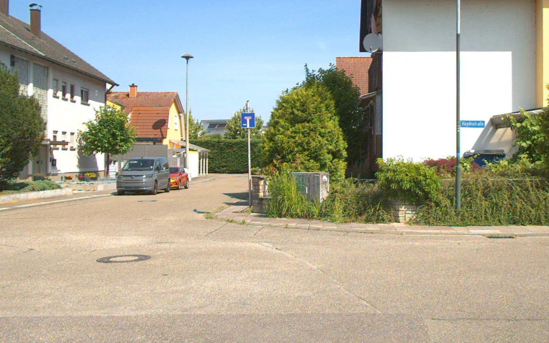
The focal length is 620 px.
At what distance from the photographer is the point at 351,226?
44.2 feet

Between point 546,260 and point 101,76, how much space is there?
37693 mm

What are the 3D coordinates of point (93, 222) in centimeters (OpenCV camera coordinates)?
(-436, 117, 1547)

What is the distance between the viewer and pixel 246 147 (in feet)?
261

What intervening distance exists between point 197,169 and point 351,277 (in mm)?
57872

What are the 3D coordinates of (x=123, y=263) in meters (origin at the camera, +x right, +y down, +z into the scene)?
(-2.12, 1.23, 8.99)

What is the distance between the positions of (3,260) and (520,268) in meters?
7.56

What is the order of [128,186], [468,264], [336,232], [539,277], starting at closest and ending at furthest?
[539,277] → [468,264] → [336,232] → [128,186]

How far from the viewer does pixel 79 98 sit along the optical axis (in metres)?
40.0

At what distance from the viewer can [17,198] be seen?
25.3 meters

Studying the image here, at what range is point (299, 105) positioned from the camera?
21.4 metres

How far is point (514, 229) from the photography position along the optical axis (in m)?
12.8

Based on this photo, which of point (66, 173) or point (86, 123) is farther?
point (86, 123)

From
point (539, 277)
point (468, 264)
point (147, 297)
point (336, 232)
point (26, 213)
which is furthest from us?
point (26, 213)

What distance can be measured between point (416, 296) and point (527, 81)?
16050 mm

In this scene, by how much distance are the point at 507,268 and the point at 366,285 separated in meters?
2.40

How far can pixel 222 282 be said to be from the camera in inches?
300

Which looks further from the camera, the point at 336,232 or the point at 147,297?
the point at 336,232

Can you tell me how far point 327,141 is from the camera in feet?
69.6

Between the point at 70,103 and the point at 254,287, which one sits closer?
the point at 254,287

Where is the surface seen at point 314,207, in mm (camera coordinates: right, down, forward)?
(989, 865, 15574)

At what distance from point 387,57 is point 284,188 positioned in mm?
7172

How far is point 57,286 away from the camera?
24.9 ft
